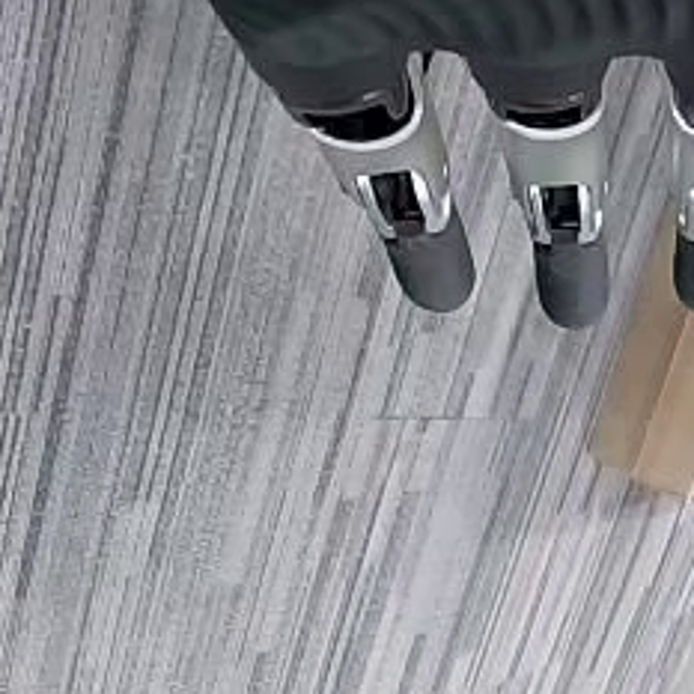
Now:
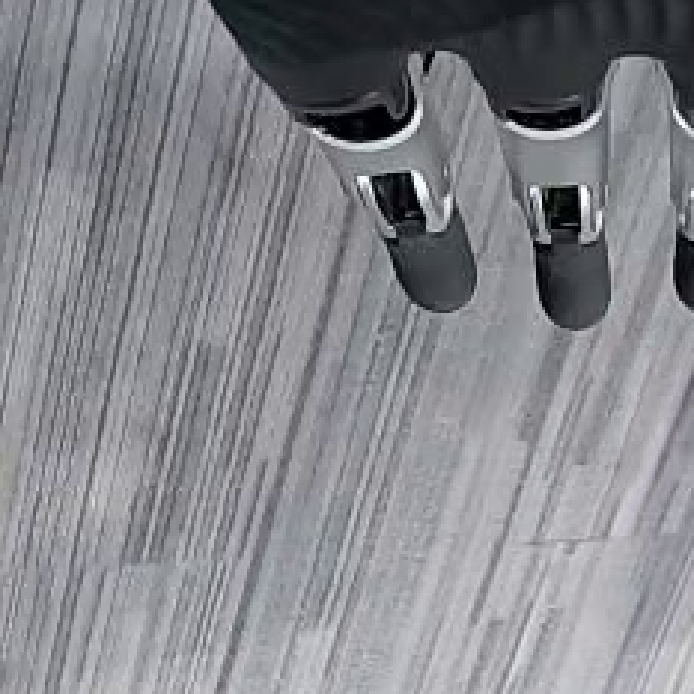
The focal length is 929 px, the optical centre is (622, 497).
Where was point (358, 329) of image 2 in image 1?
[160, 145]
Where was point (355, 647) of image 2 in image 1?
[184, 525]
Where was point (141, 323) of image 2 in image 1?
out of view
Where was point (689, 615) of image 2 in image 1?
[553, 505]
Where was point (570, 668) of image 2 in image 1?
[428, 557]
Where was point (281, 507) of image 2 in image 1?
[83, 354]
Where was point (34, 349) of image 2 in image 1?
out of view
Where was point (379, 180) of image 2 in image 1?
on the gripper
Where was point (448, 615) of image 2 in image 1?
[289, 491]
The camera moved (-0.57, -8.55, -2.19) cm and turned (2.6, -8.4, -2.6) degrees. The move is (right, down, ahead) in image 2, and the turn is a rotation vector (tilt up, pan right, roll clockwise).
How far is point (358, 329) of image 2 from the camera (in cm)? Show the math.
In image 1: (160, 145)
Lens distortion: small
Corrected for the turn = (160, 145) rotated by (-2.6, 8.4, 2.6) degrees = (339, 195)
Shift in y = 195 - 329 = -134 px
Pixels from centre = 195 - 497 = -302 px
Depth = (focal length * move down - pixels from centre * move ahead) / shift = (929 * (-8.55) - (-302) * (-2.19)) / (-134) = (-7942.95 - 661.38) / (-134) = -8604.33 / (-134) = 64.2 cm
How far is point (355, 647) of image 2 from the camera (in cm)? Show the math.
In image 1: (184, 525)
Lens distortion: small
Corrected for the turn = (184, 525) rotated by (-2.6, 8.4, 2.6) degrees = (338, 549)
Shift in y = 549 - 647 = -98 px
Pixels from centre = 549 - 497 = 52 px
Depth = (focal length * move down - pixels from centre * move ahead) / shift = (929 * (-8.55) - 52 * (-2.19)) / (-98) = (-7942.95 - (-113.88)) / (-98) = -7829.07 / (-98) = 79.9 cm
